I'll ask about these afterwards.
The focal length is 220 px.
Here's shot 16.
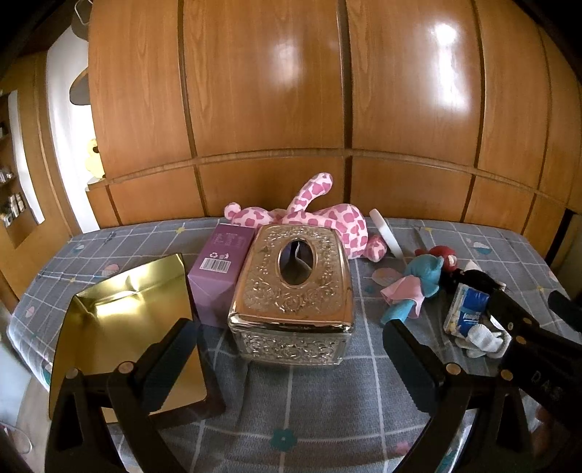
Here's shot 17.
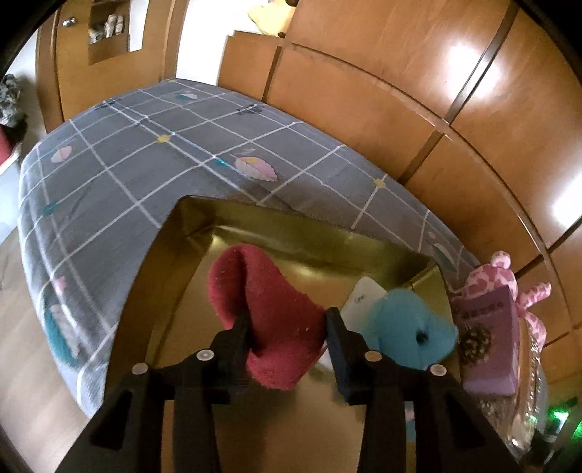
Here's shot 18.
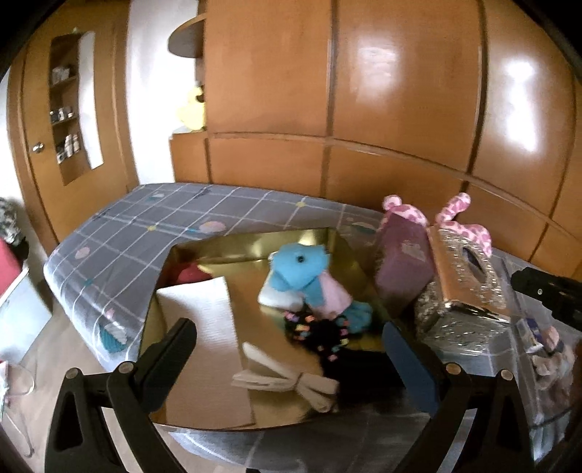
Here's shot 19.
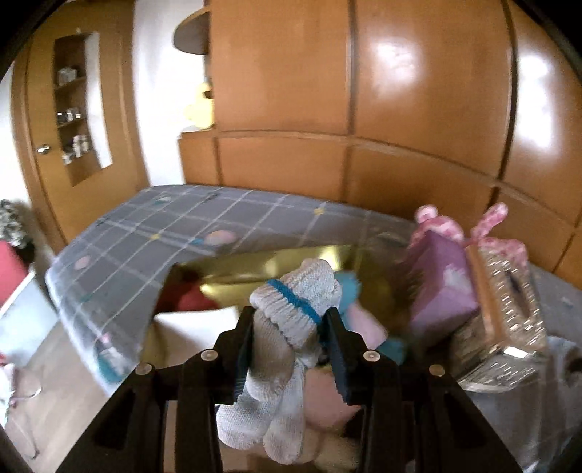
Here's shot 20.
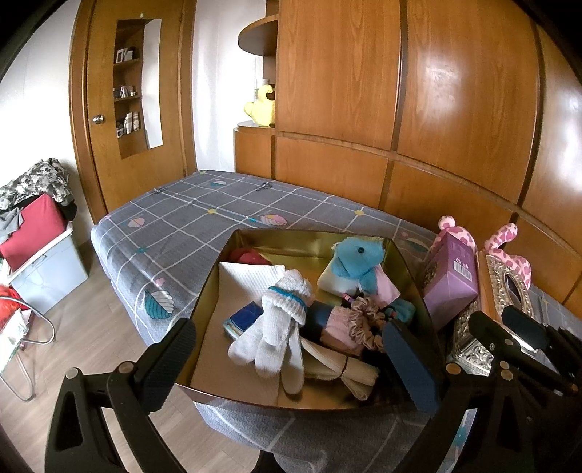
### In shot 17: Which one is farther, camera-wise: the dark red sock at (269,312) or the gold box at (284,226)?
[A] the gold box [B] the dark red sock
A

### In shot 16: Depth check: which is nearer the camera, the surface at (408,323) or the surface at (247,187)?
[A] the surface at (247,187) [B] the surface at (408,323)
B

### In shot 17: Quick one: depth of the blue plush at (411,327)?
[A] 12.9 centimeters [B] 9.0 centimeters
A

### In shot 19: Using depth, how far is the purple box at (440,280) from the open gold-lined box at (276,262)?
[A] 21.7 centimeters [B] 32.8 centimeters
A

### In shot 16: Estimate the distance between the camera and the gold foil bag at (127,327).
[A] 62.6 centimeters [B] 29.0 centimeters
B

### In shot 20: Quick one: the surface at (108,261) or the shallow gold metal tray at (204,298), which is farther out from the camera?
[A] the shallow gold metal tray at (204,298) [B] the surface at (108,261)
B

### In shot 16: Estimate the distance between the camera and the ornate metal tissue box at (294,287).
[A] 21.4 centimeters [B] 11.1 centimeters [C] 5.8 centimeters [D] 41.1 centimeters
A

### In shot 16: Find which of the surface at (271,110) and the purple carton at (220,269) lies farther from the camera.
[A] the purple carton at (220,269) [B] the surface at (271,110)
B

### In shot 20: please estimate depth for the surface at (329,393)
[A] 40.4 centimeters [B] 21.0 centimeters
B

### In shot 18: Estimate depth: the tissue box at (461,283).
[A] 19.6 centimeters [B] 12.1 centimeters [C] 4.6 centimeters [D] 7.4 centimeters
A

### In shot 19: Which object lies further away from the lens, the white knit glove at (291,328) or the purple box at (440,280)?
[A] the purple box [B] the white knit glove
A

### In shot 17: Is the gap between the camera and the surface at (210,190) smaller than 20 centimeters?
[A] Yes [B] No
B

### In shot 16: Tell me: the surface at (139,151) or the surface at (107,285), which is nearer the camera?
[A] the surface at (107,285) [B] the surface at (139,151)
A

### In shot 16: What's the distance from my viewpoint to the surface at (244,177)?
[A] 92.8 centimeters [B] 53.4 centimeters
B

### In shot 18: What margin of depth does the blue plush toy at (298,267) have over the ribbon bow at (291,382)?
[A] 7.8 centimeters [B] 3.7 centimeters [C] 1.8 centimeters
A

